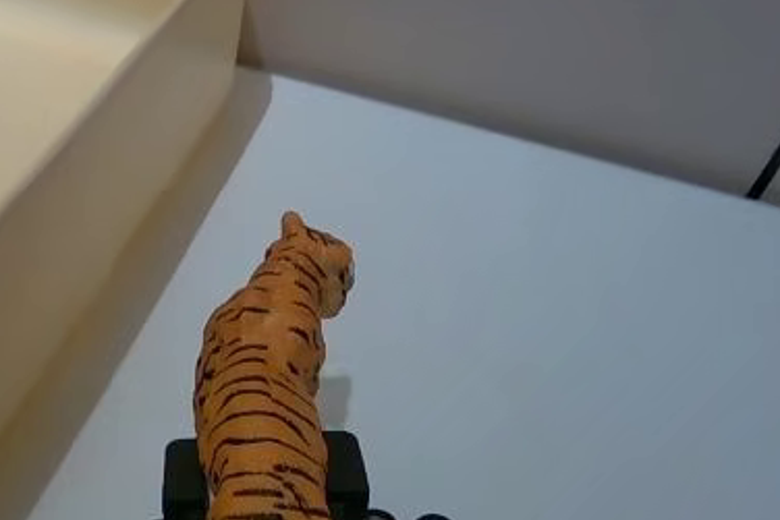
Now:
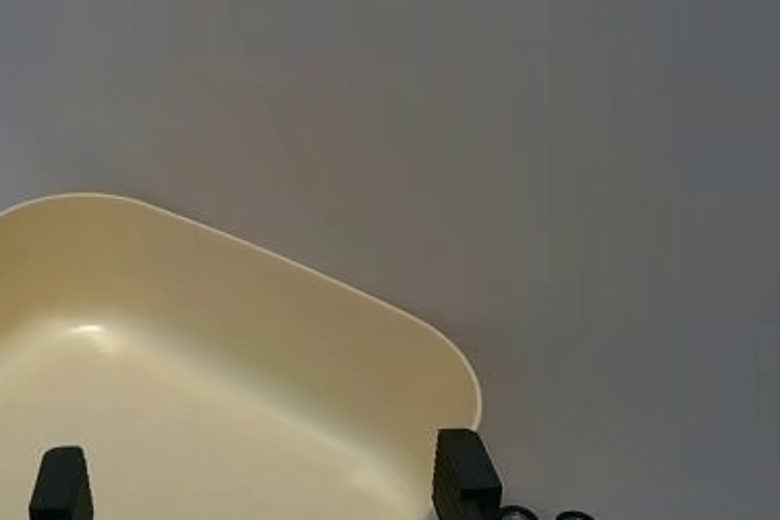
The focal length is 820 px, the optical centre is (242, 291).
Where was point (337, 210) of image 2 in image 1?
out of view
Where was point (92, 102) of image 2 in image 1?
out of view
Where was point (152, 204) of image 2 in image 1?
out of view
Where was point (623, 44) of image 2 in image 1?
out of view
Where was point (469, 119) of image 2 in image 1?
out of view
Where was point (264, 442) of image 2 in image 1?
[34, 53]
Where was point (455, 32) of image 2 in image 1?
out of view
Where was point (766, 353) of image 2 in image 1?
out of view
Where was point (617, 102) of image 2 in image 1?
out of view
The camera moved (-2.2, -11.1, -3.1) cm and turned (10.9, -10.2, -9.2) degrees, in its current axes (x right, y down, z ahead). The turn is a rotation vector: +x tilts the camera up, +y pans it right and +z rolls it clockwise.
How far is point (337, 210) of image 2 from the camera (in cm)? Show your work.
Same point in image 1: out of view, so can't triangulate
Depth by eye: about 34.0 cm
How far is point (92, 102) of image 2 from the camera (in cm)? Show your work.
Same point in image 1: out of view, so can't triangulate
Depth by eye: about 39.5 cm
